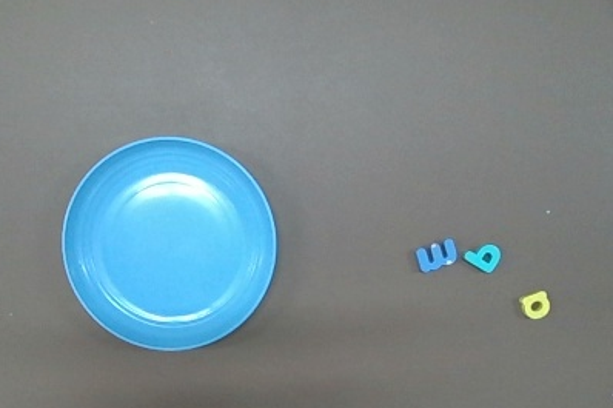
the blue plate located at column 168, row 220 real width	20 centimetres
range to the blue plate located at column 168, row 220	56 centimetres
